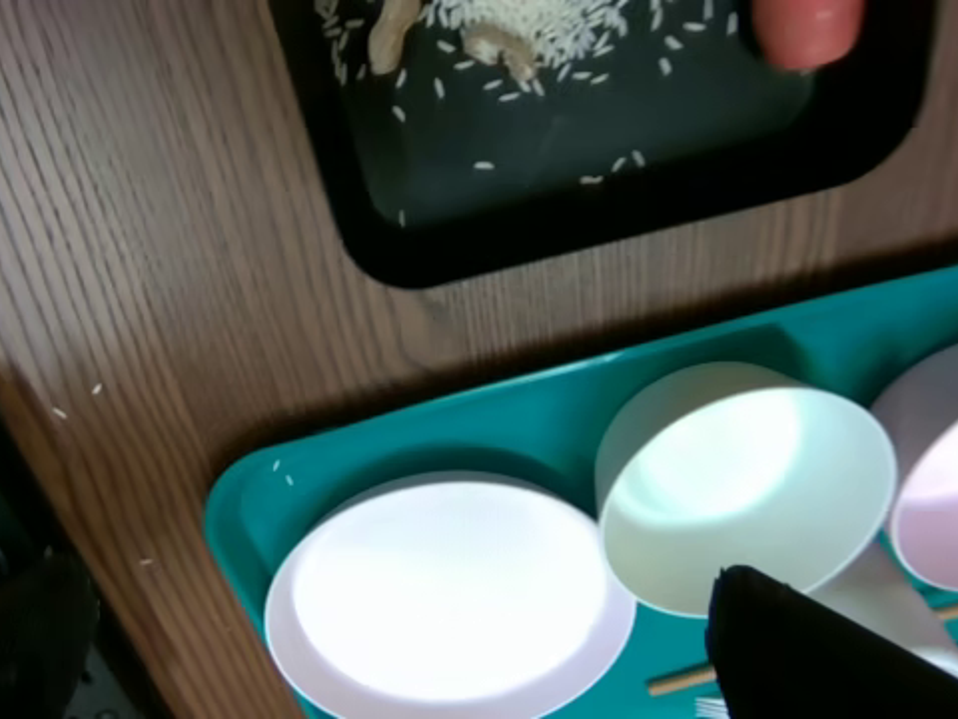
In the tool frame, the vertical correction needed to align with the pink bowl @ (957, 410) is 5.4 cm down.
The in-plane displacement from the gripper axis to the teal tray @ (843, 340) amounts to 19.3 cm to the right and 4.3 cm down.
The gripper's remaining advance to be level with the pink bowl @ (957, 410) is 14.5 cm.
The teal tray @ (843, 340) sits 27.2 cm from the gripper's fingertips.
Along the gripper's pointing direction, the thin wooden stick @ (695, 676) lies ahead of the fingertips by 19.0 cm.
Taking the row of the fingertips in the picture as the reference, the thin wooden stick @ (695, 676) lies below it.
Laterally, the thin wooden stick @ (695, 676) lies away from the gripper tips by 17.4 cm to the right.
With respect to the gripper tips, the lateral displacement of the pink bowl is 21.5 cm to the right.
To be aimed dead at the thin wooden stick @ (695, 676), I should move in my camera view down.
